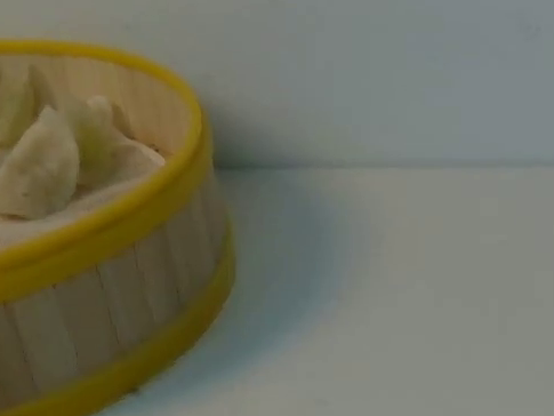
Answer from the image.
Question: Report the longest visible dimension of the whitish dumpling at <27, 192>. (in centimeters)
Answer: approximately 5.1 cm

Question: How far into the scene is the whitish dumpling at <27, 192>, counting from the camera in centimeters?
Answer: approximately 48.7 cm

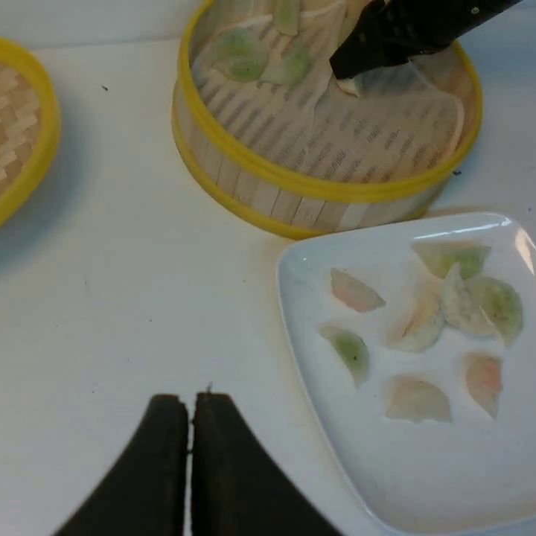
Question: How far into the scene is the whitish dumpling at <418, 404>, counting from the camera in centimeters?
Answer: approximately 49.6 cm

